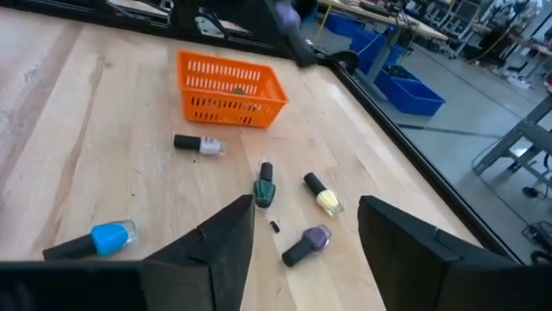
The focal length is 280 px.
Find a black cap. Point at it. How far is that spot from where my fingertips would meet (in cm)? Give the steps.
Where the fingertips would meet: at (304, 205), depth ≈ 10.9 cm
Black cap: at (188, 142), depth ≈ 33.6 cm
Ahead = object depth - fingertip depth = 33.6 - 10.9 = 22.7 cm
Right of the fingertips ≈ -11.7 cm
Down from the fingertips ≈ -3.6 cm
Total distance = sqrt(ahead^2 + right^2 + down^2) = sqrt(22.7^2 + (-11.7)^2 + (-3.6)^2) = 25.8 cm
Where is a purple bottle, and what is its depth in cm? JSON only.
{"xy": [313, 242], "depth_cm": 27.8}
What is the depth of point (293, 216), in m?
0.32
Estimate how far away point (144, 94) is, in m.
0.40
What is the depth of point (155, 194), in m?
0.28
